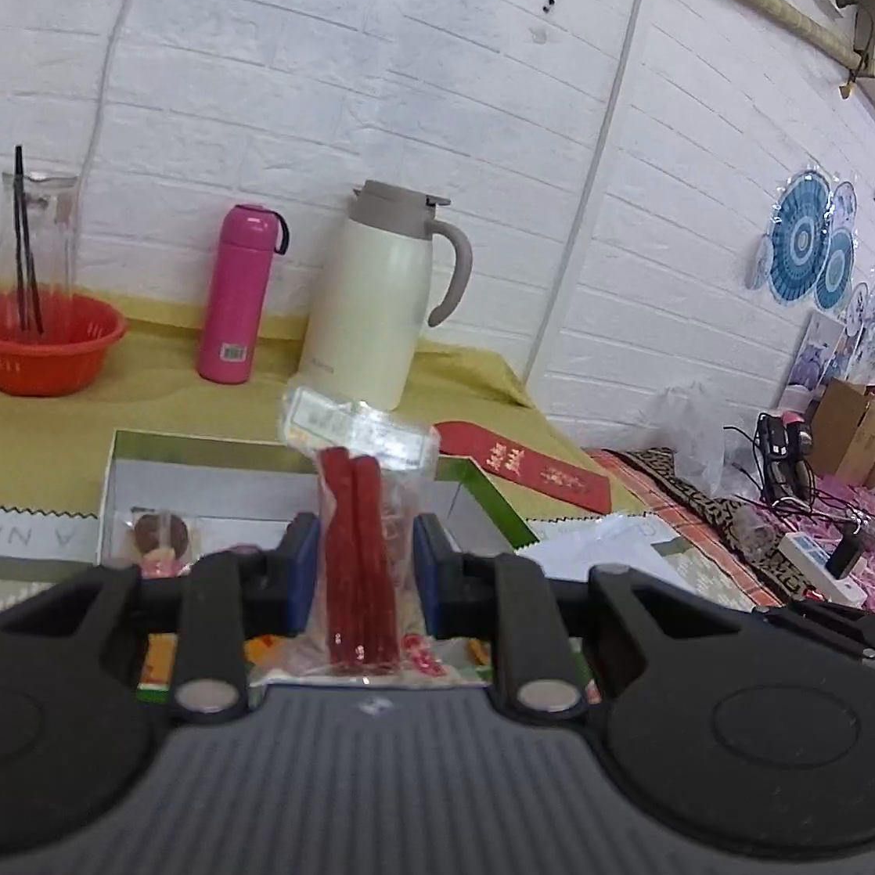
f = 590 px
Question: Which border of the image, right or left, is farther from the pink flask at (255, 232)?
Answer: Right.

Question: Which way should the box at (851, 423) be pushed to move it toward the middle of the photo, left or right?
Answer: Left.

